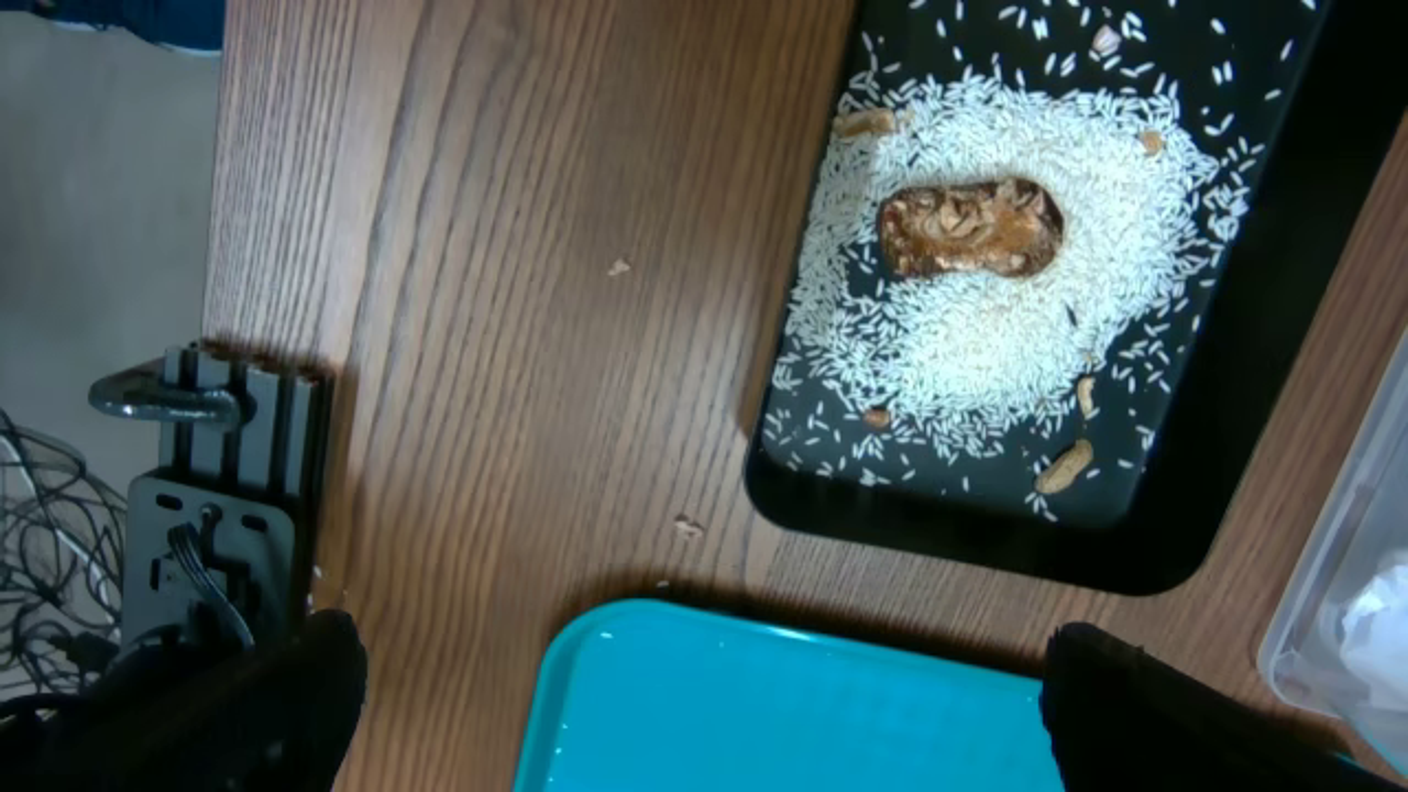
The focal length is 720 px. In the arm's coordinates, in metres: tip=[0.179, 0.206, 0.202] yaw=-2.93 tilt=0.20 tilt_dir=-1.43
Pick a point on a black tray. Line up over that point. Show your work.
Black tray: pixel (1127, 542)
Where the gripper would land: (698, 349)
Gap right in the image ≈ 0.187 m
Gap up in the image ≈ -0.081 m
Image right, in the arm's axes = (cos(yaw), sin(yaw)) = (cos(-2.93), sin(-2.93)) = (-0.978, -0.210)
Image up, in the arm's axes = (-sin(yaw), cos(yaw)) = (0.210, -0.978)
Move = gap right · image right + gap up · image up = 0.187 · (-0.978, -0.210) + (-0.081) · (0.210, -0.978) = (-0.200, 0.040) m
Goal = tip + move = (0.179, 0.206) + (-0.200, 0.040) = (-0.021, 0.246) m
Length of the move = √((-0.200)² + 0.040²) = 0.204 m
Lined up before the move (within 0.02 m)? 0.204 ≥ 0.02, so no
